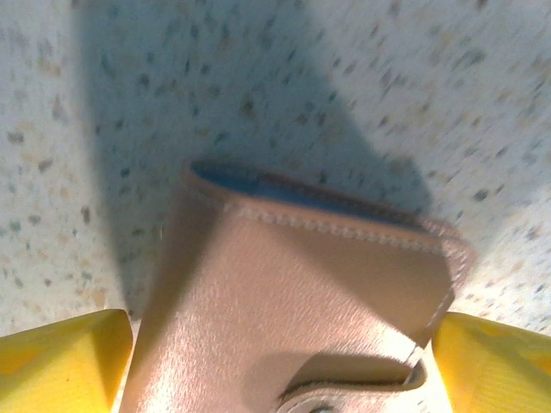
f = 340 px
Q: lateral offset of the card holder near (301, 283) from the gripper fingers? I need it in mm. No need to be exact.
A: Right: 5 mm
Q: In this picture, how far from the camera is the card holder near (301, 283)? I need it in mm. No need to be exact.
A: Around 72 mm
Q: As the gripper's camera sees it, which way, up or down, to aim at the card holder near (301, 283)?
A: Up
